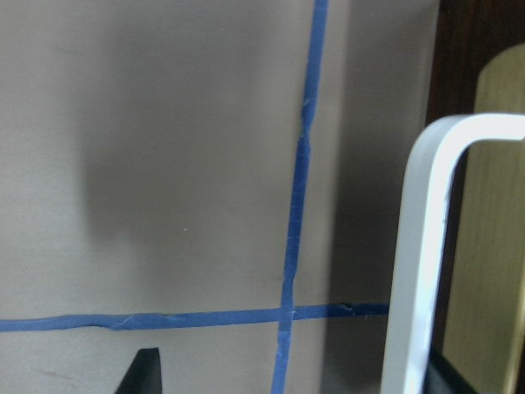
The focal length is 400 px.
In the wrist camera image, pointing straight at the white handle located at (420, 261) requires the gripper to move up.
The lateral offset of the white handle located at (420, 261) from the gripper fingertips is 5.4 cm to the right.
The picture puts the white handle located at (420, 261) at a depth of 15.6 cm.
